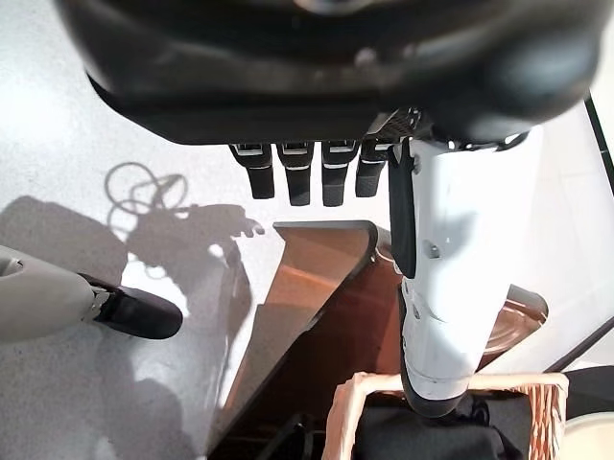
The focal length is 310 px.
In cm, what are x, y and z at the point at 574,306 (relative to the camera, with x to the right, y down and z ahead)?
(95.8, 30.1, 115.3)

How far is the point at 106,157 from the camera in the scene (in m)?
0.49

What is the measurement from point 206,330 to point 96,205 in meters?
0.26

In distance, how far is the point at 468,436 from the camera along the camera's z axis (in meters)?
0.20

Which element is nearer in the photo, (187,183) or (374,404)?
(374,404)

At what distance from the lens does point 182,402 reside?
0.50 metres

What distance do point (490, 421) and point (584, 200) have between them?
147.0 centimetres

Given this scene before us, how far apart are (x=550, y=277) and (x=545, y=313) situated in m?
0.93

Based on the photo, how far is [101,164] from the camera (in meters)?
0.49

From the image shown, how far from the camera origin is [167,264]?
20.25 inches

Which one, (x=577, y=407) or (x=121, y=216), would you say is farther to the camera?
(x=121, y=216)

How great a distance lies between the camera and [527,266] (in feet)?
3.41

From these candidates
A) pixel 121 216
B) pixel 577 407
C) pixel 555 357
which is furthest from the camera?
pixel 555 357

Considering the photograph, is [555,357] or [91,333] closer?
[91,333]

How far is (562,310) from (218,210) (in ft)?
4.04

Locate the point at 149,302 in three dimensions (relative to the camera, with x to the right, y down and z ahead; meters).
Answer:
(-0.248, 0.115, 0.462)

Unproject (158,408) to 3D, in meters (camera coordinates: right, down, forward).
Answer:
(-0.244, 0.285, 0.482)

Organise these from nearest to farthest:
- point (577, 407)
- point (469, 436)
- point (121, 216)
point (469, 436) < point (577, 407) < point (121, 216)

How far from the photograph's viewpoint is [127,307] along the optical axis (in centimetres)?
43.2

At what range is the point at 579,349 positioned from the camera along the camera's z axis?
3.663 feet

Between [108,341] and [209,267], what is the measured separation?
0.581ft

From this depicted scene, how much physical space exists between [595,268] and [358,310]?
1.47 metres

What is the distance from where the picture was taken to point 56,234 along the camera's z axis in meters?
0.45
